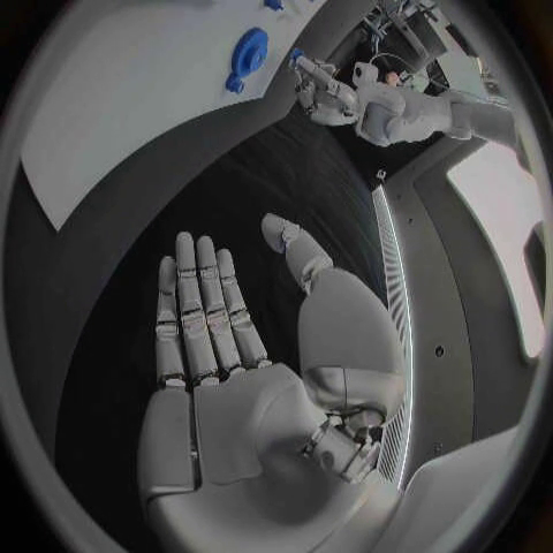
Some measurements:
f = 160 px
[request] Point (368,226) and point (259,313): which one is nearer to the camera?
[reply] point (259,313)
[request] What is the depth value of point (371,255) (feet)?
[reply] 5.0 ft
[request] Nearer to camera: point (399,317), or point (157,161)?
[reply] point (157,161)
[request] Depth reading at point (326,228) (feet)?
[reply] 3.5 ft
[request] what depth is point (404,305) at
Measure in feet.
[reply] 4.4 ft
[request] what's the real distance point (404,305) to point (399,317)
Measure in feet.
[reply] 0.6 ft
